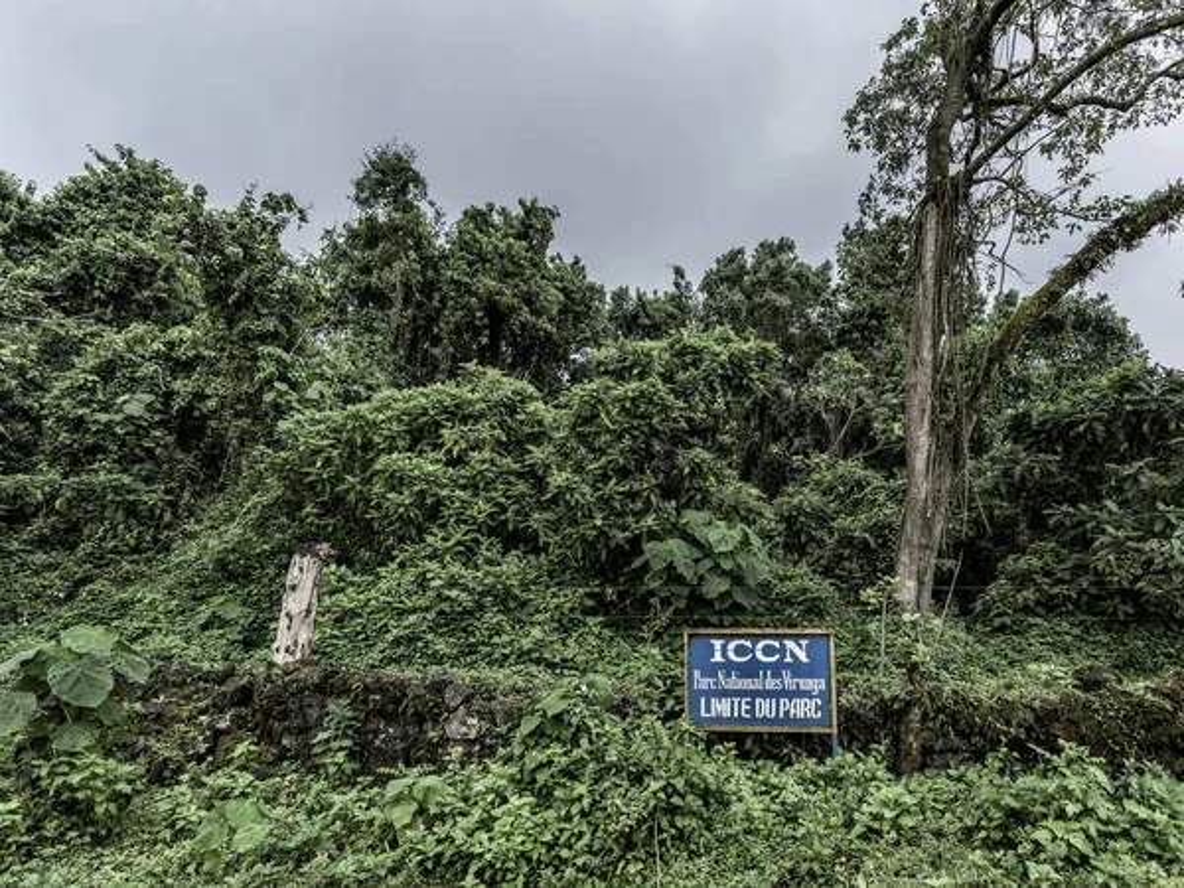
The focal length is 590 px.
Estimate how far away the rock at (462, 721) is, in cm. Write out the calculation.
Opposite edges: (444, 724), (481, 724)
Actual size ≈ 25.5 cm
Apparent size = 481 − 444 = 37 px
Distance = focal length × actual size ÷ apparent size = 590 × 25.5 ÷ 37 = 406.6 cm
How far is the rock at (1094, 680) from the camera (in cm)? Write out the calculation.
Opposite edges: (1074, 684), (1122, 678)
Actual size ≈ 33.1 cm
Apparent size = √((1122 − 1074)² + (684 − 678)²) = 48 px
Distance = focal length × actual size ÷ apparent size = 590 × 33.1 ÷ 48 = 406.9 cm
